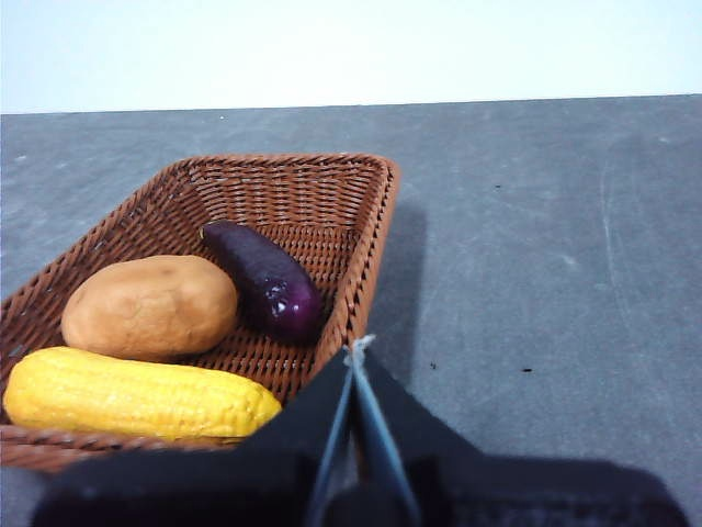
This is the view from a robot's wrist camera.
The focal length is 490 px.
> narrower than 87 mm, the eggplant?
yep
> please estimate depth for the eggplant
280 mm.
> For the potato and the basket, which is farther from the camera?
The basket is the farther one.
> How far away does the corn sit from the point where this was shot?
Maybe 218 mm.
